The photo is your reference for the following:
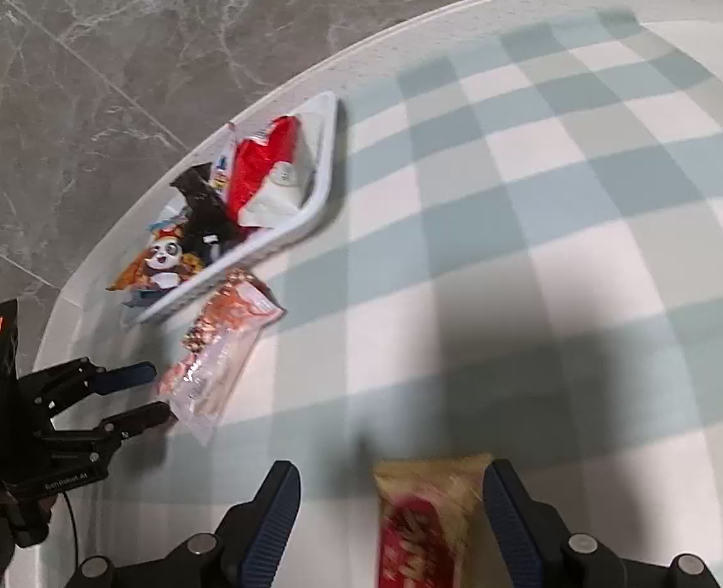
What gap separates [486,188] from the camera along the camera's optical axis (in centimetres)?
22.3

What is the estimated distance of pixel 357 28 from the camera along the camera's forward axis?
32.5 centimetres

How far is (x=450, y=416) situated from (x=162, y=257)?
28.2 centimetres

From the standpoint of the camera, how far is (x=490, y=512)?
0.091 meters

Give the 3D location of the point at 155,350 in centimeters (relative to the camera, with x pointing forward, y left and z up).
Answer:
(34.8, 20.6, -4.8)

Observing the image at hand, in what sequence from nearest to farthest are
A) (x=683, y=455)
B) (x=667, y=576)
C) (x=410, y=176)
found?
(x=667, y=576), (x=683, y=455), (x=410, y=176)

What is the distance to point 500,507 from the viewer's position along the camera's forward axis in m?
0.086

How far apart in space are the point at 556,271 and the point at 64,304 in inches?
32.20

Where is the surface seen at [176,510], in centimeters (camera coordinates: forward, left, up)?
(22.7, 13.8, -14.9)

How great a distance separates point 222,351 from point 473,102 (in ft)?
0.872

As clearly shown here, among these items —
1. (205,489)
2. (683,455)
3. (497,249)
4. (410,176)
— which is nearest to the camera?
(683,455)

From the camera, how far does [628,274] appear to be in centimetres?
15.1

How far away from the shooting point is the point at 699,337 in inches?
4.66

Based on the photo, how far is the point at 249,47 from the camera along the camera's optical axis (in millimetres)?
335

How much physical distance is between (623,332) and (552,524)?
0.105m

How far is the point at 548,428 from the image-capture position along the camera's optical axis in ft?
0.451

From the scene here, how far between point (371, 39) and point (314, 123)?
0.342ft

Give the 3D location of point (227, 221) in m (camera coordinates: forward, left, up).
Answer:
(0.329, 0.118, 0.067)

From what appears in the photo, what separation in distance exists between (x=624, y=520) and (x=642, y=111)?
24.8 centimetres

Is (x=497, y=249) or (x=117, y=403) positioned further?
(x=117, y=403)

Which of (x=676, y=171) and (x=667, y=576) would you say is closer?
(x=667, y=576)

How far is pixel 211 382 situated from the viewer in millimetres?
243

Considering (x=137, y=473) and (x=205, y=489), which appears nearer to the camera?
(x=205, y=489)
